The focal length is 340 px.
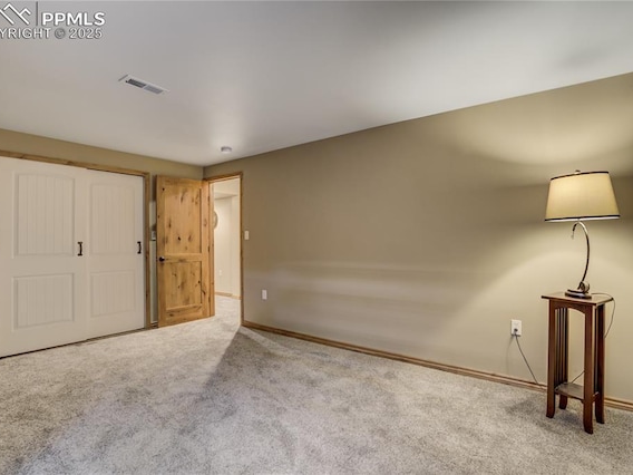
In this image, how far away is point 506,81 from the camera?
2399 mm

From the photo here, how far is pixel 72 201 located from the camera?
3.89 metres

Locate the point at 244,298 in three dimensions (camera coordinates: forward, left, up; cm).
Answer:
(463, 97, -82)

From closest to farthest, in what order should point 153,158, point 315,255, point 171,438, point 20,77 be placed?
point 171,438 < point 20,77 < point 315,255 < point 153,158

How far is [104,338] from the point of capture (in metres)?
4.03

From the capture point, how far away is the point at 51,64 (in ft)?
7.09

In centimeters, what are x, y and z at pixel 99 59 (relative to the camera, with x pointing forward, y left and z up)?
(211, 132, 109)

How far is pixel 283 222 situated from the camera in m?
4.21

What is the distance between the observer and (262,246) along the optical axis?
4431mm

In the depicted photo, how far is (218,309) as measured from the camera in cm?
573

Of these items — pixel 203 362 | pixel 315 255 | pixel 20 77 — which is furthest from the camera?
pixel 315 255

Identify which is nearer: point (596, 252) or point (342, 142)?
point (596, 252)

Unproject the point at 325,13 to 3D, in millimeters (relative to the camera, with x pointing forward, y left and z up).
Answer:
(1695, -49, 1112)

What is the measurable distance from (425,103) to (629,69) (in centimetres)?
130

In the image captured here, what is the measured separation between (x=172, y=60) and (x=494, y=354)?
315cm

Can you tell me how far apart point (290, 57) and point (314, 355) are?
2.61 meters

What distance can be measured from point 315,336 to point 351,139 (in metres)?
2.20

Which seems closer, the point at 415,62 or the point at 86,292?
the point at 415,62

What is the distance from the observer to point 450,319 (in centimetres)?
294

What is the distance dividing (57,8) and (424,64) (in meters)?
2.01

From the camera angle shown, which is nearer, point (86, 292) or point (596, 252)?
point (596, 252)

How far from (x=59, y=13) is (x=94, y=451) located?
7.44ft

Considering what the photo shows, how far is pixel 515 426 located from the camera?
2046mm
